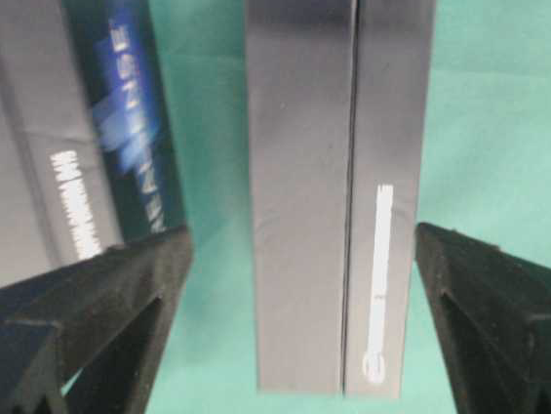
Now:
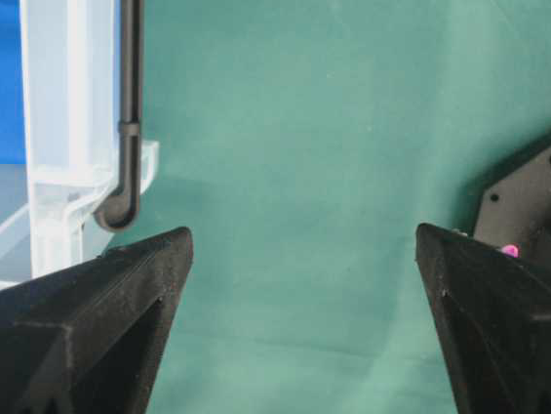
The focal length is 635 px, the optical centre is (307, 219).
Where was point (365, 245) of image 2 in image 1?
out of view
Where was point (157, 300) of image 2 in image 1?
on the gripper
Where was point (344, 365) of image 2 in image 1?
out of view
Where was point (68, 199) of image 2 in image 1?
out of view
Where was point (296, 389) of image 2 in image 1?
out of view
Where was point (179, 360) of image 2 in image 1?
[464, 119]
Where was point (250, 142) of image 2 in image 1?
out of view
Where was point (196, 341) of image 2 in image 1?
[494, 82]
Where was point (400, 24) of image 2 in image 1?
out of view
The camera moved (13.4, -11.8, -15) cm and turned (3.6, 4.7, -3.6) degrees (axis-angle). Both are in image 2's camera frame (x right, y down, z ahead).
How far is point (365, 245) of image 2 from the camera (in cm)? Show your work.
Match in image 1: out of view, so can't triangulate
Estimated depth ≈ 40.2 cm
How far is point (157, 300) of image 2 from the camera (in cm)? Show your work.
Match in image 1: it moves with the camera, so can't triangulate
Estimated depth ≈ 13.4 cm
